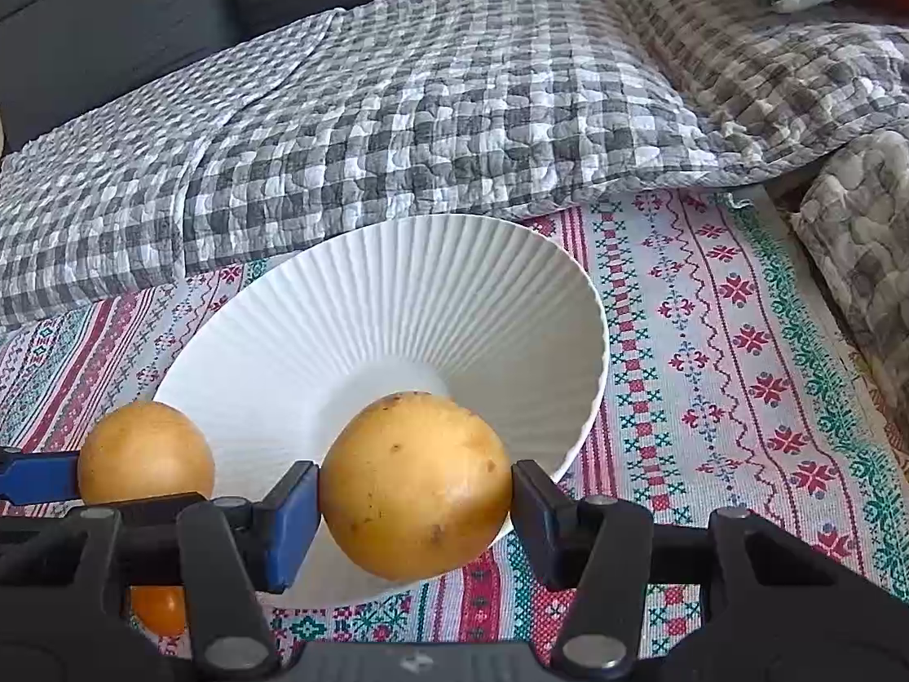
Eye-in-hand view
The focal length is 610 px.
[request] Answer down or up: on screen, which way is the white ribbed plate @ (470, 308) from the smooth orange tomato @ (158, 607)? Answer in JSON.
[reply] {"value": "up"}
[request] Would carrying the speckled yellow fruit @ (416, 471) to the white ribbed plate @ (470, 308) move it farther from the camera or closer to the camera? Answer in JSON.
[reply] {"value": "farther"}
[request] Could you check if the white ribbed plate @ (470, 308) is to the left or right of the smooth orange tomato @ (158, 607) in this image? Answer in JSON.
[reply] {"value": "right"}
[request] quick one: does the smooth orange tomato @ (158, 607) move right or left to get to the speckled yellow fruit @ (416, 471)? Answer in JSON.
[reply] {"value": "right"}
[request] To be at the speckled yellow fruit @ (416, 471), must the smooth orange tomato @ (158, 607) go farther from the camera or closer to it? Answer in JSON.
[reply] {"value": "closer"}
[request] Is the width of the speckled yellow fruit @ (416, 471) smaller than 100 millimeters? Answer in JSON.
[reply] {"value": true}
